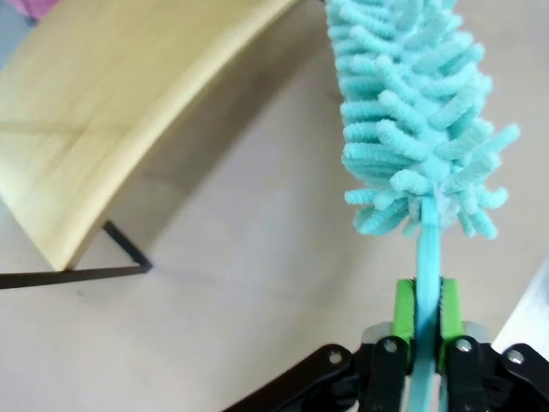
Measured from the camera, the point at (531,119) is 43.0 cm away.
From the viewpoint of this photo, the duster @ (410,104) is 13.8 cm away.
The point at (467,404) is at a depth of 7.1 cm.
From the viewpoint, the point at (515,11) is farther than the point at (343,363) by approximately 33.6 cm.
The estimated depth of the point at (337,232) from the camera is 36.6 cm.
